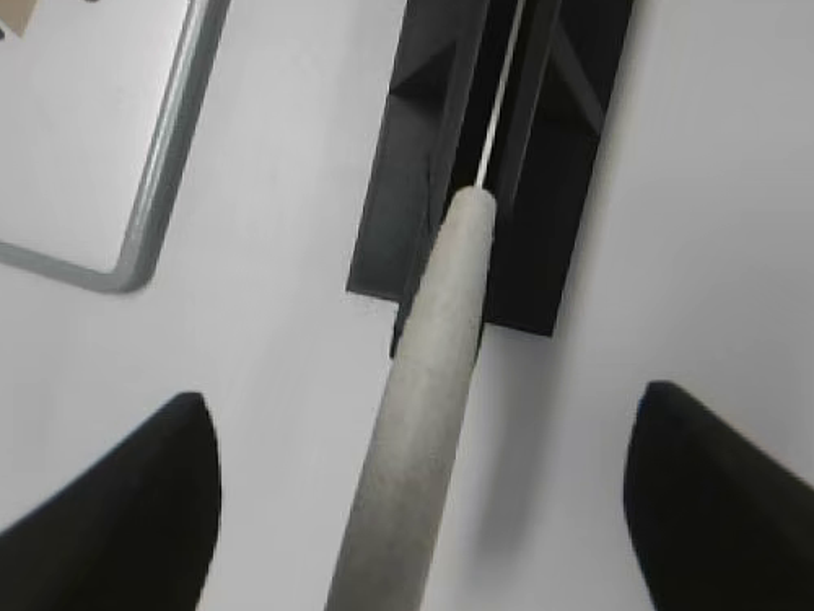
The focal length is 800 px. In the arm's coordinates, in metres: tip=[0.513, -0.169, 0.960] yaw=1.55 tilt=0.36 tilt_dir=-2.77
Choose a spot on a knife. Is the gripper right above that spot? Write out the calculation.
Knife: at (407, 496)
Where the gripper would land: (447, 398)
Error right in the image ≈ -0.007 m
Error up in the image ≈ -0.019 m
Image right, in the arm's axes = (cos(yaw), sin(yaw)) = (cos(1.55), sin(1.55)) = (0.021, 1.000)
Image up, in the arm's axes = (-sin(yaw), cos(yaw)) = (-1.000, 0.021)
Move = error right × image right + error up × image up = -0.007 × (0.021, 1.000) + (-0.019) × (-1.000, 0.021) = (0.019, -0.007) m
New position = tip + move = (0.513, -0.169) + (0.019, -0.007) = (0.532, -0.176) m
Length of the move = √(0.019² + (-0.007)²) = 0.02025 m
Lined up (within 0.02 m)? 0.02025 ≥ 0.02, so no
